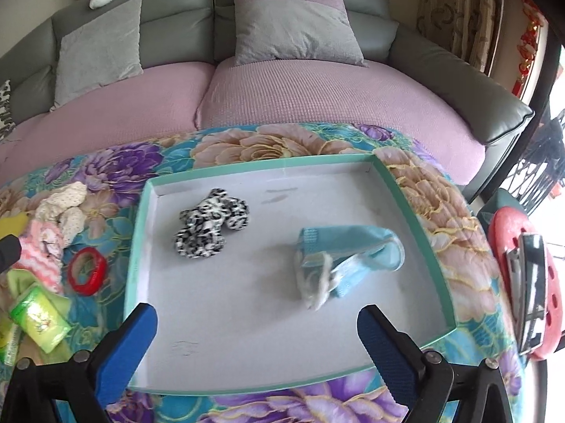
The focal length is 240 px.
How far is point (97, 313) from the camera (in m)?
0.207
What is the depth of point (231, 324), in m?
0.200
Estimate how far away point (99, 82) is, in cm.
56.5
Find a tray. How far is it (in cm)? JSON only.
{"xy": [236, 330], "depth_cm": 19.7}
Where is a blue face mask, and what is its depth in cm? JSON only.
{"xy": [334, 258], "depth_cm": 18.9}
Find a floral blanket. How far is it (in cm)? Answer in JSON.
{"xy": [341, 422], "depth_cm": 14.7}
